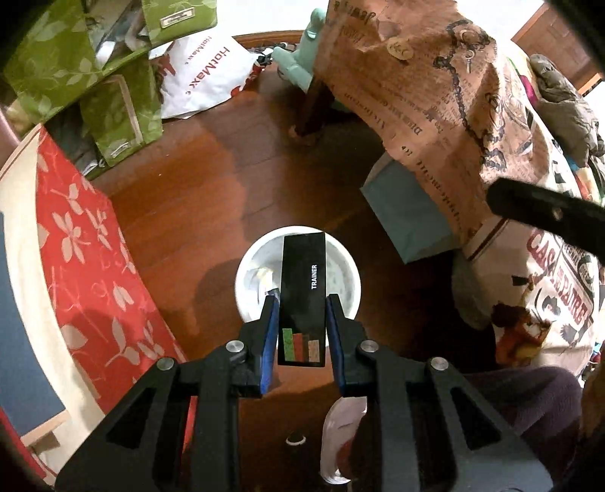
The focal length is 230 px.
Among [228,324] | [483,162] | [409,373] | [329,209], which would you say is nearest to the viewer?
[409,373]

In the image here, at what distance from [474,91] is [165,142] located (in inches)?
27.26

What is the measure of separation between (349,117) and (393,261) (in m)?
0.502

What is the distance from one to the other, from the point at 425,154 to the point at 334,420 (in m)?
0.537

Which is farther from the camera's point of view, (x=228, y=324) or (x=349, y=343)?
(x=228, y=324)

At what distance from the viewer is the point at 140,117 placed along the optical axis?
0.411 meters

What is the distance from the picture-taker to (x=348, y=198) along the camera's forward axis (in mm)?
606

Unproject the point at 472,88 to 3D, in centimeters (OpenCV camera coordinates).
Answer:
(20.0, -18.4, 17.2)

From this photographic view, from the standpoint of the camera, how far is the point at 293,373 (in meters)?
0.455

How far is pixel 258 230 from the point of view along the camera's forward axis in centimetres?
52.4

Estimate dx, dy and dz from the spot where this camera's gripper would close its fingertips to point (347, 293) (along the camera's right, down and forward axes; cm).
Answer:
(7.1, 4.4, 23.6)

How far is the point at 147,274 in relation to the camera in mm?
432

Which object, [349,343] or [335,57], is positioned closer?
[349,343]

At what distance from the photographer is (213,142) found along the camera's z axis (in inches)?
21.90

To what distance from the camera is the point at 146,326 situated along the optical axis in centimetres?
30.8

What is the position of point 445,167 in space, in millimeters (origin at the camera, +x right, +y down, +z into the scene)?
(190, -103, 257)

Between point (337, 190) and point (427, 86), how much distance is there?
40.1 cm

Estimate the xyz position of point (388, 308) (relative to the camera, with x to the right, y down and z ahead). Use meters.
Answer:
(0.218, 0.163, 0.550)

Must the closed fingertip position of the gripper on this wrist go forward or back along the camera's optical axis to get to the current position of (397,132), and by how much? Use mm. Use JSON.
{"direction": "forward", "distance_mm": 123}

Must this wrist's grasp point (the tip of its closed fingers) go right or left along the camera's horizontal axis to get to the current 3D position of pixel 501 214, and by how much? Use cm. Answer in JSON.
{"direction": "right", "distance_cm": 8.9}

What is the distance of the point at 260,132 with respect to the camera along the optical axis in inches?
23.59

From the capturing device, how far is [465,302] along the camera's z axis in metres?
0.553

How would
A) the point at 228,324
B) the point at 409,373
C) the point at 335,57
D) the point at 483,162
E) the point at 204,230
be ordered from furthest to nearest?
1. the point at 204,230
2. the point at 228,324
3. the point at 335,57
4. the point at 483,162
5. the point at 409,373

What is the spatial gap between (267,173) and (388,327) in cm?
50.0

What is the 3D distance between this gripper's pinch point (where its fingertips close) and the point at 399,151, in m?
0.225

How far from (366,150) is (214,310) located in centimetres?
62.5

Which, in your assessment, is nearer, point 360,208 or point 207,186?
point 207,186
